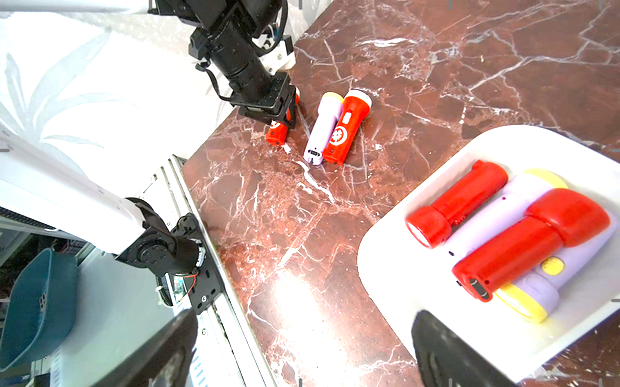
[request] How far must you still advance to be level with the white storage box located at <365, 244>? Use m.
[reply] 0.147 meters more.
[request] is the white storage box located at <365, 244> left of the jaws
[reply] no
